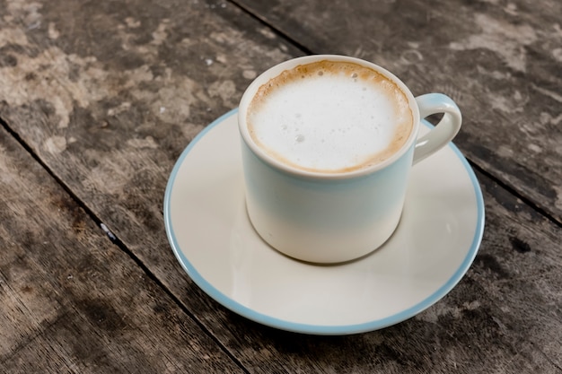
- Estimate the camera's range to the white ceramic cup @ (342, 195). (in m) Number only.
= 0.40
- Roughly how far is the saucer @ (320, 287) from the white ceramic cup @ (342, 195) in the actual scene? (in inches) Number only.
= 2
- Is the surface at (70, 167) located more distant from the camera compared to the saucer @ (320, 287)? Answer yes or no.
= Yes
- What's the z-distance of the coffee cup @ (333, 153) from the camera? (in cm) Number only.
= 41
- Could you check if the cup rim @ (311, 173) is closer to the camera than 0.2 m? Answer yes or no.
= No
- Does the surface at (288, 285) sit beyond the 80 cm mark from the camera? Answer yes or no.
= No
